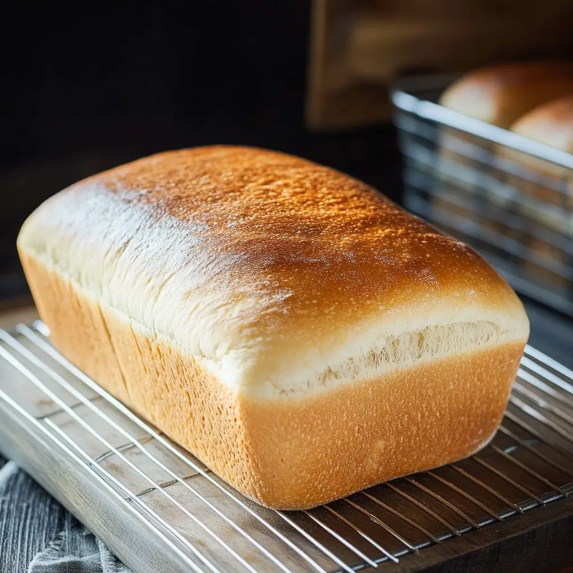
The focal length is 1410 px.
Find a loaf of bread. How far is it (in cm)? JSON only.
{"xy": [276, 318], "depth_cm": 53.5}
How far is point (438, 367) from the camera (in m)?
0.572
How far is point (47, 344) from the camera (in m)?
0.709
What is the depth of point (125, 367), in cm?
62.5
